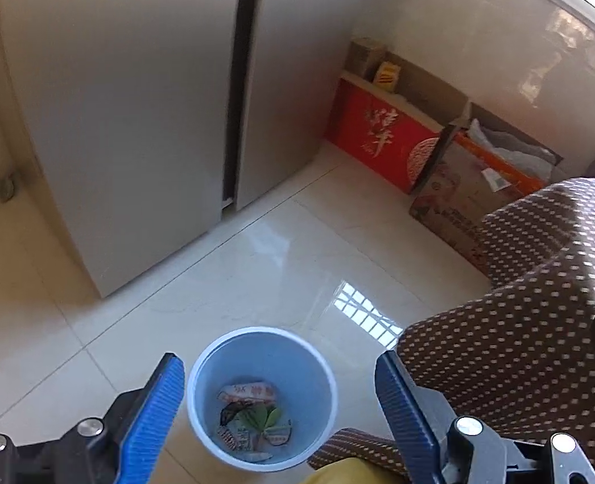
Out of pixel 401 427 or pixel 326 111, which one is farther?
pixel 326 111

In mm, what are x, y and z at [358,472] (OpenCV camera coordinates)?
(67, 235, 302)

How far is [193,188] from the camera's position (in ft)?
2.769

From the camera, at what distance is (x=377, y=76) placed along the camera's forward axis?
1152 mm

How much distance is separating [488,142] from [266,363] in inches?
37.53

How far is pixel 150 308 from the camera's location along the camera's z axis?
0.844 m

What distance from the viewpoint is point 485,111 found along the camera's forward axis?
99.6 cm

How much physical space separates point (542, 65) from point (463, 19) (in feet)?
1.069

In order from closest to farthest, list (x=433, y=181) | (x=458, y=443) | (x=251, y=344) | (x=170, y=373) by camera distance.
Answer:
(x=458, y=443) → (x=170, y=373) → (x=251, y=344) → (x=433, y=181)

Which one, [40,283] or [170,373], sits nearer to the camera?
[170,373]

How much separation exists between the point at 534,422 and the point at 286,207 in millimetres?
1026

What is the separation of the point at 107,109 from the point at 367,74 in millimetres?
994

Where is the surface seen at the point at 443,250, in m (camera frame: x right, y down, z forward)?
(0.540, 0.023, 1.217)

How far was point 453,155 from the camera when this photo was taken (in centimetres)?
104.4

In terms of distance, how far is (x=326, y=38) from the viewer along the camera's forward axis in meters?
0.853

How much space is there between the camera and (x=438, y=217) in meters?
1.198

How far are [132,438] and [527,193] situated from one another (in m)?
1.178

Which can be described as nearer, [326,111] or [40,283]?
[40,283]

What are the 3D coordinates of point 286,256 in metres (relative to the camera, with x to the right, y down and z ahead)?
(-0.033, 0.043, 1.045)

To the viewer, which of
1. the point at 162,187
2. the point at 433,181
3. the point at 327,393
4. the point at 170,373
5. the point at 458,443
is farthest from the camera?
the point at 433,181

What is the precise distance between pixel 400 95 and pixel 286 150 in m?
0.609

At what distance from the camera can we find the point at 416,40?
1.166 m

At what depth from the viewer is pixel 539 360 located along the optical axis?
0.692ft
